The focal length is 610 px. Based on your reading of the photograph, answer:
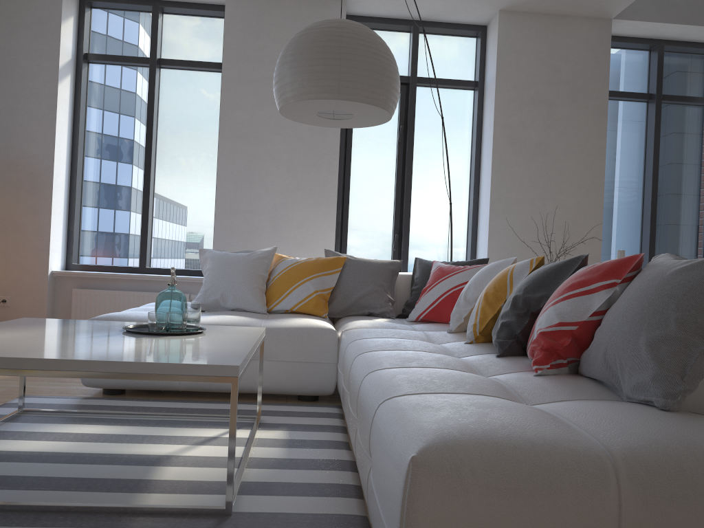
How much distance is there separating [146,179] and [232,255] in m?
1.80

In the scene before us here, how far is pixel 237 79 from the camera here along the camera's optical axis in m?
5.04

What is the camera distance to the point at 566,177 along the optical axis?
524 centimetres

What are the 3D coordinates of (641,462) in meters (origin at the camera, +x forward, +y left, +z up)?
(1.17, -0.56, -0.38)

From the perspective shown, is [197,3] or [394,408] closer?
[394,408]

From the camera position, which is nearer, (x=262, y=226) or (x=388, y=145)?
(x=262, y=226)

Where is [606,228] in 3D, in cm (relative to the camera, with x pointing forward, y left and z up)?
(574, -239, 33)

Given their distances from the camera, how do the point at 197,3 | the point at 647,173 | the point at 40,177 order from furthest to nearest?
the point at 647,173, the point at 197,3, the point at 40,177

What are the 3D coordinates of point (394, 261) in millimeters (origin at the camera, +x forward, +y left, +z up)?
(4162, -293, 16)

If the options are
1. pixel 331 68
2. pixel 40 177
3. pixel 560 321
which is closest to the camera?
pixel 560 321

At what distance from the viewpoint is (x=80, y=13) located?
5.28 metres

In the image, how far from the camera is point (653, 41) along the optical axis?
5.65 meters

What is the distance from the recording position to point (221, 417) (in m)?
2.82

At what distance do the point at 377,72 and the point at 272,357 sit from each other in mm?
1538

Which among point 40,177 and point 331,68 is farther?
point 40,177

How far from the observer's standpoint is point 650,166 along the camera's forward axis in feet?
18.6

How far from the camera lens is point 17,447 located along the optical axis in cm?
227

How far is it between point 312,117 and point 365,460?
1806 mm

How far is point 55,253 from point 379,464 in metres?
4.49

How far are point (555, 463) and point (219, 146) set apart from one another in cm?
436

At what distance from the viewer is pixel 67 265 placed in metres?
5.26

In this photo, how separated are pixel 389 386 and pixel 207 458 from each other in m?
0.91

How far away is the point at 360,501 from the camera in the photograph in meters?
1.92
